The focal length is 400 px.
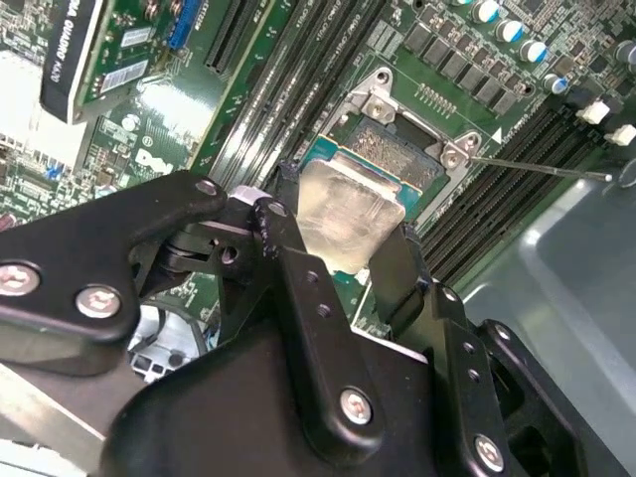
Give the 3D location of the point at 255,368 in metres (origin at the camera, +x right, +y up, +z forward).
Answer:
(-0.010, -0.022, 0.067)

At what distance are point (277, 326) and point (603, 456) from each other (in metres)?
0.076

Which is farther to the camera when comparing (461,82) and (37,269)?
(461,82)

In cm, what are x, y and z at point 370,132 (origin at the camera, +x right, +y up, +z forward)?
(2.6, 5.1, 19.2)

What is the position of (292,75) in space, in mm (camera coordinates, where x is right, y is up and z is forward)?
(-11, 74, 179)

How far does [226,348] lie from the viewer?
0.070 m

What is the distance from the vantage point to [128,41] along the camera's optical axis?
0.126 m

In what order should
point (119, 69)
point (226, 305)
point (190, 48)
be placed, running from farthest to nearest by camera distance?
point (190, 48) > point (119, 69) > point (226, 305)

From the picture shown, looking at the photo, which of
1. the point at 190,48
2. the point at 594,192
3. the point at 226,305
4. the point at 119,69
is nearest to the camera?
the point at 226,305

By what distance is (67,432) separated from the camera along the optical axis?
0.179 feet

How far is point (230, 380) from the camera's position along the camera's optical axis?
0.206ft

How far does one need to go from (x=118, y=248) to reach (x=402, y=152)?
0.155 m

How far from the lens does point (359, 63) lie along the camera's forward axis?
17.7 cm

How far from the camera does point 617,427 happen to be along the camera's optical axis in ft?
0.467

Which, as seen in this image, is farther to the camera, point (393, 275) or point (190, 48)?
point (190, 48)

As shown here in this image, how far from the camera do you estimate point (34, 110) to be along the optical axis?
0.598 ft

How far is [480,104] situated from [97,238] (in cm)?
17.8

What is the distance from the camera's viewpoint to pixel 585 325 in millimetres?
171

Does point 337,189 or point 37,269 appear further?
point 337,189

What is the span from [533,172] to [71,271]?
0.682 feet

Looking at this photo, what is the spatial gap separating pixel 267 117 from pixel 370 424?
15.8cm

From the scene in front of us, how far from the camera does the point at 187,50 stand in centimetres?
17.6

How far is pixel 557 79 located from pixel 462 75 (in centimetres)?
4.2
